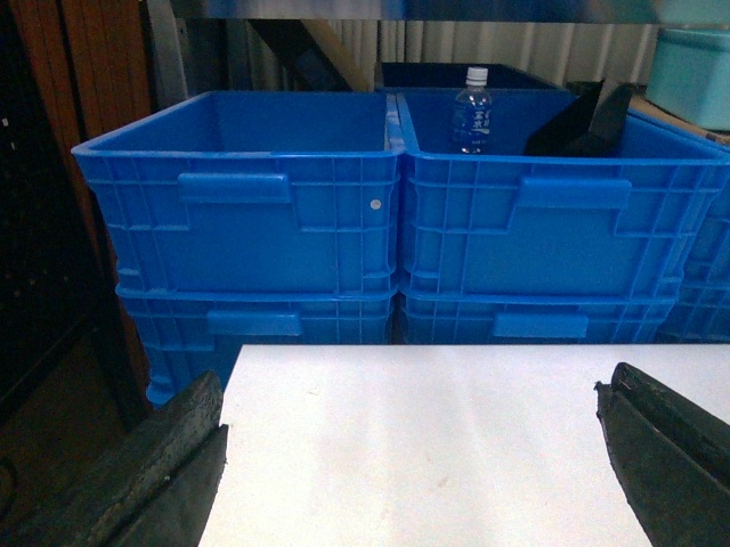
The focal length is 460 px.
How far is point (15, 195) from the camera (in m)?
0.705
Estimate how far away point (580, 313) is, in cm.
51.1
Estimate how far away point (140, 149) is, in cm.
52.4
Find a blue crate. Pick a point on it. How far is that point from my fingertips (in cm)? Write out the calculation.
Where the fingertips would meet: pixel (415, 388), depth ≈ 10.0 cm
Blue crate: pixel (429, 319), depth ≈ 52.1 cm
Ahead = object depth − fingertip depth = 52.1 − 10.0 = 42.1 cm
Right of the fingertips ≈ 5.2 cm
Down from the fingertips ≈ 1.7 cm
Total distance = √(ahead² + right² + down²) = √(42.1² + 5.2² + 1.7²) = 42.5 cm
